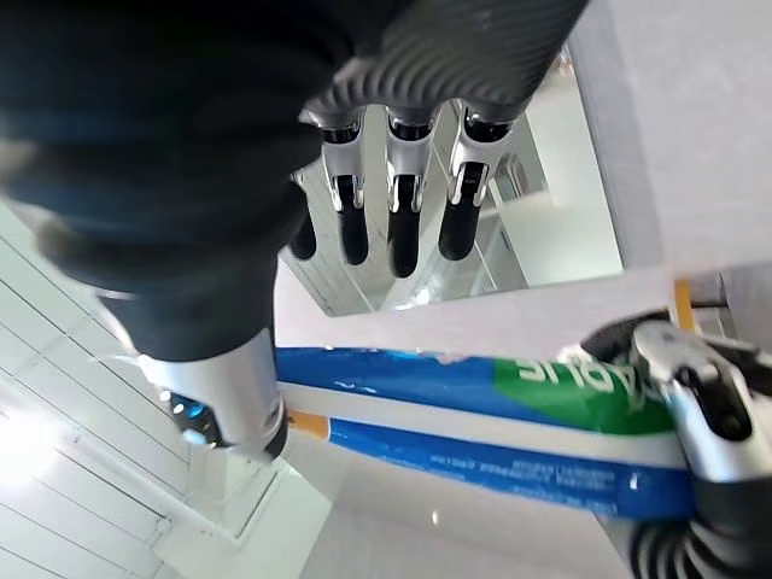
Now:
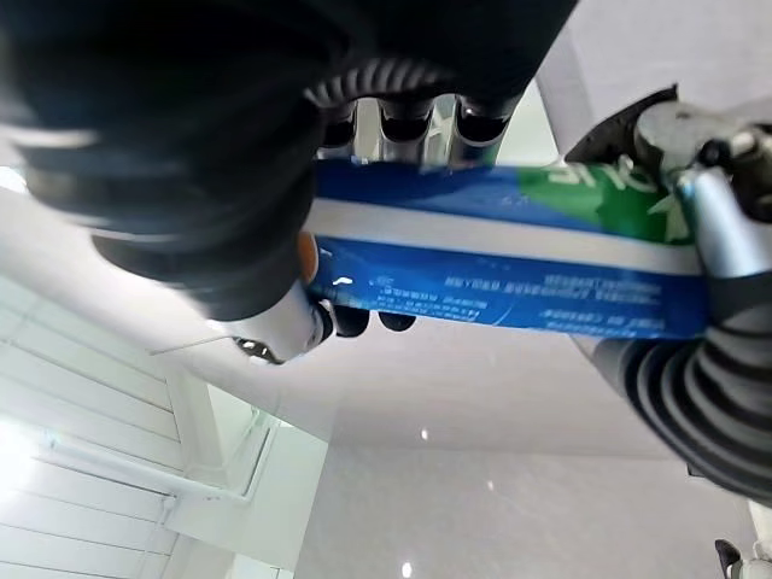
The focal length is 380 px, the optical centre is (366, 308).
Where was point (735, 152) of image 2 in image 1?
moved
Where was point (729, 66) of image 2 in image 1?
out of view
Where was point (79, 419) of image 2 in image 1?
[105, 419]
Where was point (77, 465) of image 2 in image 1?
[90, 464]
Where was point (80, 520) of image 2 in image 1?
[76, 522]
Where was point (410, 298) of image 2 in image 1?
moved
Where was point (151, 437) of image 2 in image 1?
[164, 453]
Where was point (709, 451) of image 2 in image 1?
out of view
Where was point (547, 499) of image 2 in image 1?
out of view
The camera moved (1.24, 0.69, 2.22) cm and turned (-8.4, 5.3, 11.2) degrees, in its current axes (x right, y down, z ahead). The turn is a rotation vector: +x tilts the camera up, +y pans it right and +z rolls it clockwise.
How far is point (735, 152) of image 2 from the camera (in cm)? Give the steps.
In image 1: it moved, so can't triangulate
Estimated depth ≈ 7.7 cm
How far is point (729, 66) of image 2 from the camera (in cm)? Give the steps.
In image 1: out of view, so can't triangulate
Estimated depth ≈ 38.7 cm
